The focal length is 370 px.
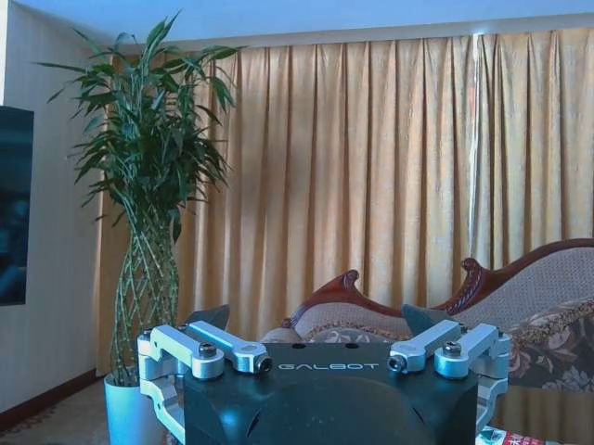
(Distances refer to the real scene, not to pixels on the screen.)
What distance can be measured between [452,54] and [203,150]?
1665mm

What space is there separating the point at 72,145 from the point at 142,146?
3.076 feet

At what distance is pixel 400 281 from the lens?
2296 mm

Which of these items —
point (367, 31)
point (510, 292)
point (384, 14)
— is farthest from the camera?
point (367, 31)

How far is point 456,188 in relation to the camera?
88.46 inches

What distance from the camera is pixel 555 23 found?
2159mm

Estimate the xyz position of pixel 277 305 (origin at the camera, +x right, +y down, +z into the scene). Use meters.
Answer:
(-0.141, 0.522, 2.447)

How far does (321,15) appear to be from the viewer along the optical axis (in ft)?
6.553

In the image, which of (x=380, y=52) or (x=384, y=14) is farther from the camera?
(x=380, y=52)

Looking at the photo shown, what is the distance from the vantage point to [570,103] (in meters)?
2.203

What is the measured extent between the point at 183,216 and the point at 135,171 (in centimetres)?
81.0

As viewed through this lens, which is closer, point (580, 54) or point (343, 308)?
point (343, 308)

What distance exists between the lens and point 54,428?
6.416 feet

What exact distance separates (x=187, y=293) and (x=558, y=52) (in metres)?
2.819

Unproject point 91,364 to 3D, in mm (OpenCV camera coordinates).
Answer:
(-1457, 970, 2560)

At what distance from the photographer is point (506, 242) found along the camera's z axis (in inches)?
87.65

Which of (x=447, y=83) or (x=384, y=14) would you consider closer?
(x=384, y=14)

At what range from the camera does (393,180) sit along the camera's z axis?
231.4cm

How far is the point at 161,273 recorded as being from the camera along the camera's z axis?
1.807 meters

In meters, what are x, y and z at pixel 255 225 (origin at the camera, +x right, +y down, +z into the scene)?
(-0.286, -0.011, 2.467)

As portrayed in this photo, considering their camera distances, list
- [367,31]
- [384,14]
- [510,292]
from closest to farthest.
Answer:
[510,292], [384,14], [367,31]

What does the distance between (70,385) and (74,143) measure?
1.569 meters

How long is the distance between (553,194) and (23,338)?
125.81 inches
